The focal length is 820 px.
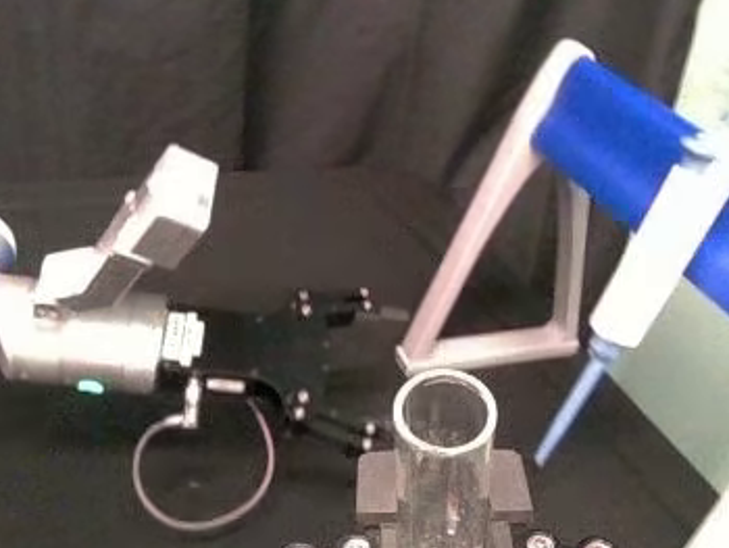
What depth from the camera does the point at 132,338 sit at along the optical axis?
45.4 cm

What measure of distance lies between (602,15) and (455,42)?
16.1 centimetres

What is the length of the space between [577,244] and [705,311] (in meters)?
0.394

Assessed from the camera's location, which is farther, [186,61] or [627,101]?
[186,61]

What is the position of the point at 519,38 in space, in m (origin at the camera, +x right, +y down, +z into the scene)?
(0.171, -0.260, 0.889)

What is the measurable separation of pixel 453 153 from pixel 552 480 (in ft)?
1.535

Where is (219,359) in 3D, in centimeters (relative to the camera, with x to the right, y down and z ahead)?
(-8.2, 4.8, 47.4)

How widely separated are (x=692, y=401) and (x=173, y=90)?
0.707 metres

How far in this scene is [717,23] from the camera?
2.921 ft

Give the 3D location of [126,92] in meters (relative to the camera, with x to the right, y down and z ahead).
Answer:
(-0.236, -0.180, 0.806)

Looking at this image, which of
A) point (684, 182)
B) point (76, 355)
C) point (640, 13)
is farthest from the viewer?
point (640, 13)

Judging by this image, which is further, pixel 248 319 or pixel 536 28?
pixel 536 28

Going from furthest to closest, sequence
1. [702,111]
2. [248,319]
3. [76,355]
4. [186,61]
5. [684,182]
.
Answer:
[702,111] > [186,61] > [248,319] > [76,355] > [684,182]

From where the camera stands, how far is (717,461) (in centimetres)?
97.9

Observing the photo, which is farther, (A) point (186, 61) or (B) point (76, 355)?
(A) point (186, 61)

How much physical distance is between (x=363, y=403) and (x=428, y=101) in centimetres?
41.9

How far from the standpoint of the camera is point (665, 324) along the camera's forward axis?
3.357 ft

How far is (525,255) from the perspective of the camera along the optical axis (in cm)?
104.4

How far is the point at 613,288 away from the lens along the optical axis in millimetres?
450

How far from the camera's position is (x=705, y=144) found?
1.335 feet

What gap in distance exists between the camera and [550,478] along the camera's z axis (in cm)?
59.4

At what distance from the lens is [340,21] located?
33.17 inches
